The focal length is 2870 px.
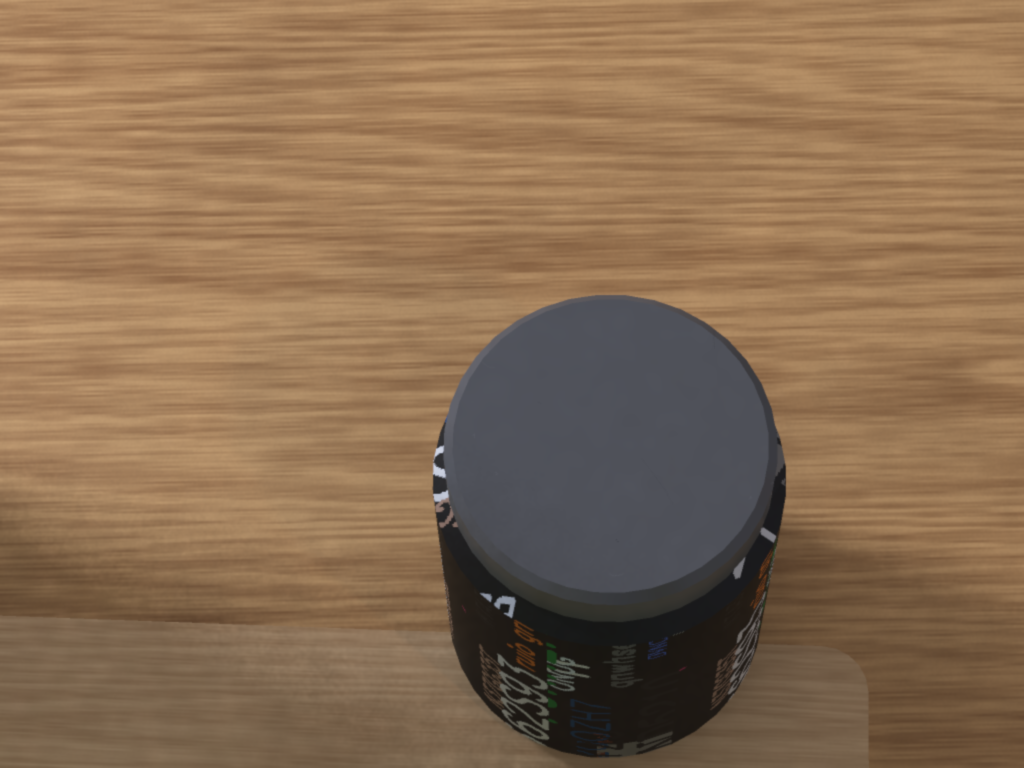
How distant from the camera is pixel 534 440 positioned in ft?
1.98

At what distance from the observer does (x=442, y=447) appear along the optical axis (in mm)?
622

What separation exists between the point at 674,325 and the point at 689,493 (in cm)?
3.8

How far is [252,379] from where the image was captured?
73.2 cm

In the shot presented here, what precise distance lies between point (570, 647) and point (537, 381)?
57mm

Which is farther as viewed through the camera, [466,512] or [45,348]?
[45,348]

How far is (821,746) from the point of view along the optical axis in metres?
0.69

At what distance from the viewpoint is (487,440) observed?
1.976 feet

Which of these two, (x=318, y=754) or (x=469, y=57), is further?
(x=469, y=57)

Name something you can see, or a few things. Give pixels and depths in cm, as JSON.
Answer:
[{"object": "jar", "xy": [608, 523], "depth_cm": 59.5}]

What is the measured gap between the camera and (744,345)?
2.406 ft

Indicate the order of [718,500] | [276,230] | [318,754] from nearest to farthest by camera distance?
[718,500] < [318,754] < [276,230]

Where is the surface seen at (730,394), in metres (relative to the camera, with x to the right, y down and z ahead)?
(0.046, 0.002, 0.605)

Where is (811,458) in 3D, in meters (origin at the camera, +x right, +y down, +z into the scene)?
(0.075, 0.019, 0.721)

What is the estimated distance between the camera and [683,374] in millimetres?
607

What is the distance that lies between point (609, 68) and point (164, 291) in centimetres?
13.3

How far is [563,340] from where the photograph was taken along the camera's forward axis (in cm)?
61.1

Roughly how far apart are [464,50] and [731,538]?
0.726 ft
